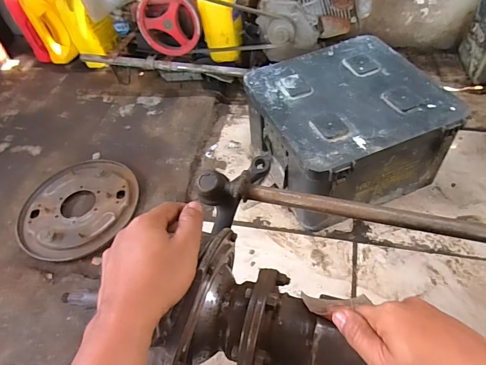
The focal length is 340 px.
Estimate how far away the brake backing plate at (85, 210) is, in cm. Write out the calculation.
Edge pixels: (20, 247), (135, 175)
Actual span ≈ 35.3 cm
Apparent span = √((135 - 20)² + (247 - 175)²) = 136 px
Depth = focal length · actual span / apparent span = 340 · 35.3 / 136 = 88.2 cm
